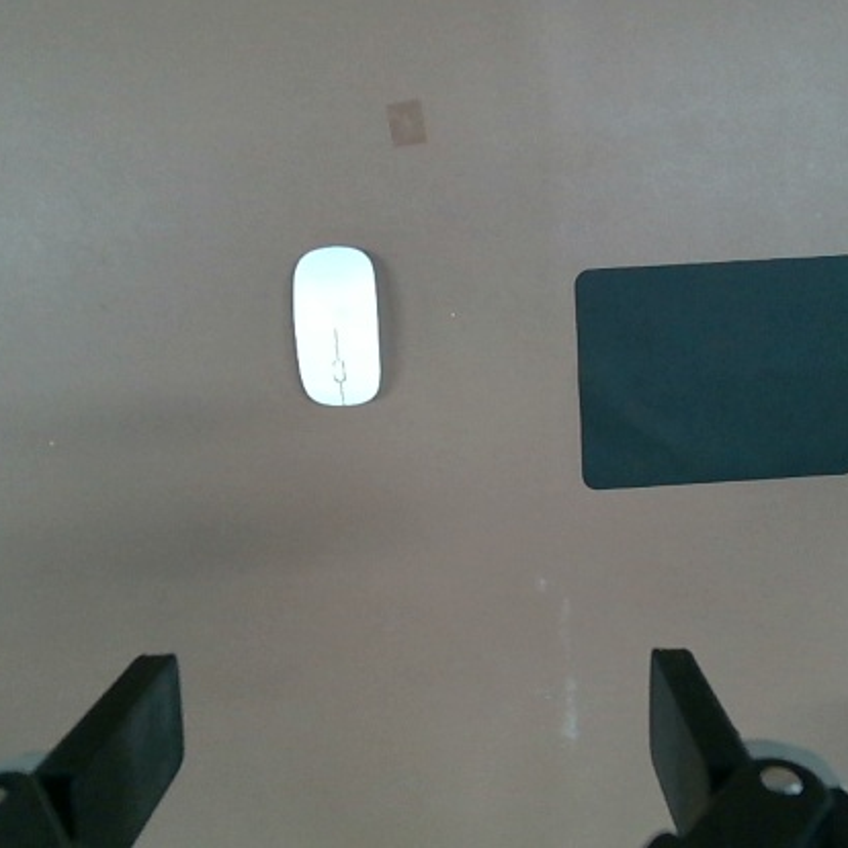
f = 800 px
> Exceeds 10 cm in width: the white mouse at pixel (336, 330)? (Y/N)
N
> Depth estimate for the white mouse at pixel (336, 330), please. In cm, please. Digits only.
56.0
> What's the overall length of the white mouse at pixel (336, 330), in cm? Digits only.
11.2
